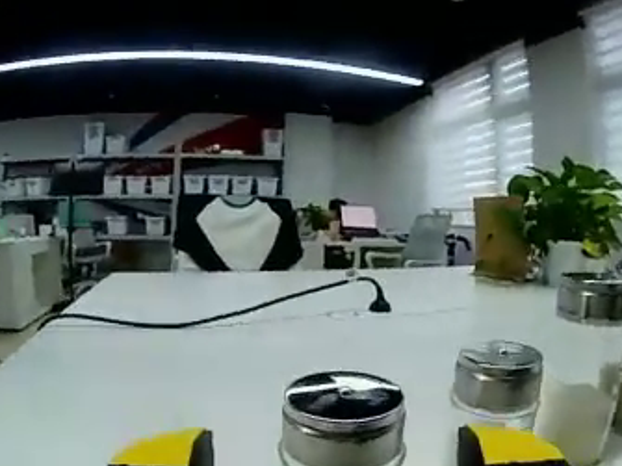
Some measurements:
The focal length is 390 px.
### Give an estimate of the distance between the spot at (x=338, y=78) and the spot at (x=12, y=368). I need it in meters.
4.95

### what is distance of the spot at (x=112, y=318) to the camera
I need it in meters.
0.53

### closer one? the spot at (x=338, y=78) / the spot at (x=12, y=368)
spot at (x=12, y=368)

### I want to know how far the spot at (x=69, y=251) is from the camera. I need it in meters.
3.17

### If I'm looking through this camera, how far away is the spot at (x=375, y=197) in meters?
5.69

